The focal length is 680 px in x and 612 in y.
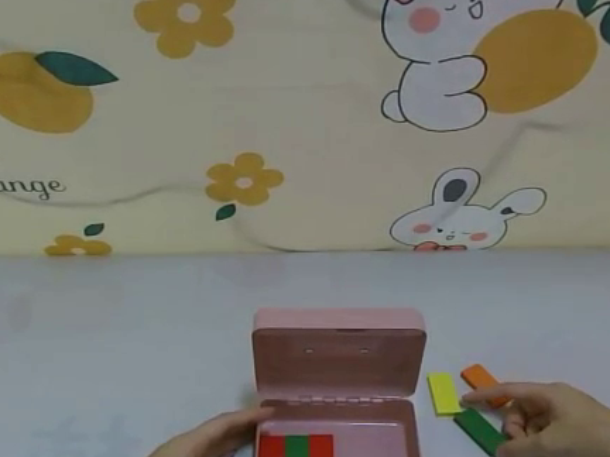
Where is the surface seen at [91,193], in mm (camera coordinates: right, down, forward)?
(-201, -36, 630)

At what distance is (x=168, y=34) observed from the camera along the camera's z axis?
19.00 inches

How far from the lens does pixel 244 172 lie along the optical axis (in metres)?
0.612

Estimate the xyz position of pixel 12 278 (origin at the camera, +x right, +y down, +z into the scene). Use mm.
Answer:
(-307, 58, 688)

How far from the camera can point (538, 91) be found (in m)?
0.538

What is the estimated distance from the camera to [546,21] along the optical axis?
488mm

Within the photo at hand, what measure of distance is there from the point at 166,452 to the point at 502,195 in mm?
393

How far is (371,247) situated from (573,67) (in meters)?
0.277

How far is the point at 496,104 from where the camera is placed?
0.546m

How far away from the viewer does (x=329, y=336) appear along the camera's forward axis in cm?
50.6

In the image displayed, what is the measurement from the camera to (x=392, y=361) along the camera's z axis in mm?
525

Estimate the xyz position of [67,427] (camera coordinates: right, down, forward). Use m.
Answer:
(-0.199, 0.185, 0.542)

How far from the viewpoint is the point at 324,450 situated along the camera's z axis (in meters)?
0.523

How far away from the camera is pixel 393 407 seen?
21.01 inches

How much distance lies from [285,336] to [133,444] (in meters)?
0.168

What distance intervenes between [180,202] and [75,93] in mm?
163

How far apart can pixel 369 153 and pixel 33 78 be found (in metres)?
0.280

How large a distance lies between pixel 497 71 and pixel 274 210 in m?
0.244
